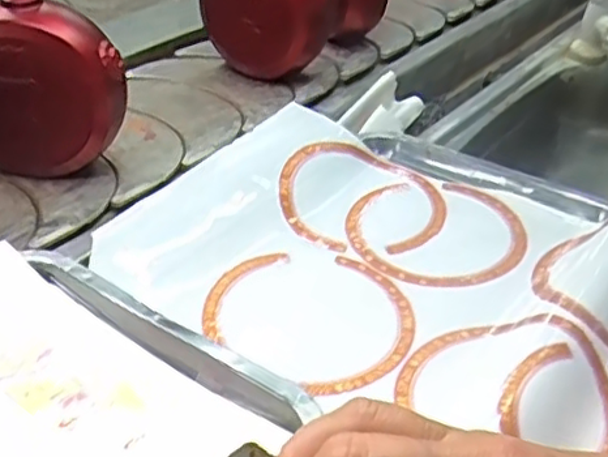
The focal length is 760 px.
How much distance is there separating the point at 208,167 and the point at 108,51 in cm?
12.3

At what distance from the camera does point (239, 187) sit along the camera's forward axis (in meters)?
0.615

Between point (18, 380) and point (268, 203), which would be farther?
point (268, 203)

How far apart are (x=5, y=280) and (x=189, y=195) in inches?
6.80

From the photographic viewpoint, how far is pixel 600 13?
89.1 cm

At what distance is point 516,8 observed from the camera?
0.985m

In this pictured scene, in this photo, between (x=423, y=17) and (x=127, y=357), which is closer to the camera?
(x=127, y=357)

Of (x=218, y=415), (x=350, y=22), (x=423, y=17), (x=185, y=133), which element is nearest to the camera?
(x=218, y=415)

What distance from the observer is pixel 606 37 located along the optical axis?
91.4cm

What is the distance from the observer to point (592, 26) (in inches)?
36.18

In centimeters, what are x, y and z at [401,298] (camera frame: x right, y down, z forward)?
(6.9, 4.9, 54.1)

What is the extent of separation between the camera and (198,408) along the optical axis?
1.278ft

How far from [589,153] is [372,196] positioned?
347mm

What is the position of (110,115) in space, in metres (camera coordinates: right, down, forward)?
(-0.152, -0.089, 0.589)

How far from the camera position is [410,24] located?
0.971m

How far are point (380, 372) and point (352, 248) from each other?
0.130 metres

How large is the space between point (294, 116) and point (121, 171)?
16.8 centimetres

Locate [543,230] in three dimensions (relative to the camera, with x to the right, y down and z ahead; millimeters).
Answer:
(200, 1, 635)

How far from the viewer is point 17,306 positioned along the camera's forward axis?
442mm

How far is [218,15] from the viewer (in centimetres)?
79.2

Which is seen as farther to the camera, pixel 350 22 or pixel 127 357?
pixel 350 22

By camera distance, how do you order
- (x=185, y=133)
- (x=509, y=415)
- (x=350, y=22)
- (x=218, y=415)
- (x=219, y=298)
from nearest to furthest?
(x=218, y=415), (x=509, y=415), (x=219, y=298), (x=185, y=133), (x=350, y=22)

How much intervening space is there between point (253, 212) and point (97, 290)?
18.1 cm
